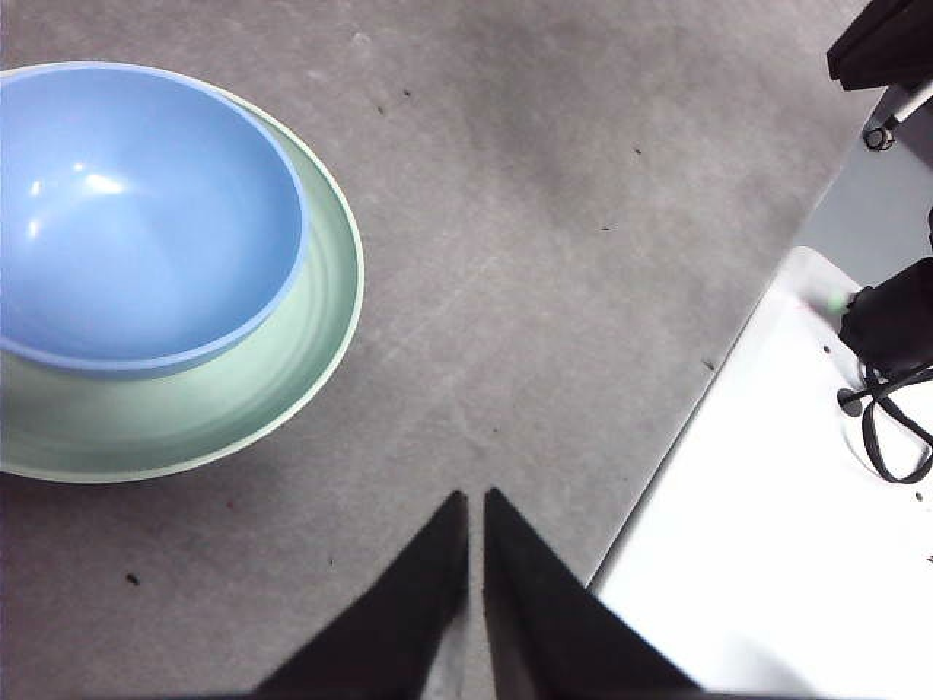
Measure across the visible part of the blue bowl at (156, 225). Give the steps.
Real size ≈ 12.4 cm
Opposite edges: (155, 69), (155, 374)
Size in the image = 374 - 69 = 305 px
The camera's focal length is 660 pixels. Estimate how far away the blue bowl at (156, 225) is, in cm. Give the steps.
Depth = focal length * real size / size in the image = 660 * 12.4 / 305 = 26.8 cm
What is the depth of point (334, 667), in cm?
7.1
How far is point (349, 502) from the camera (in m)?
0.299
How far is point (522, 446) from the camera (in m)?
0.341
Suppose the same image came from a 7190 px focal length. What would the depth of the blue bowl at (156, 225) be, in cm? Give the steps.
Depth = focal length * real size / size in the image = 7190 * 12.4 / 305 = 292.3 cm
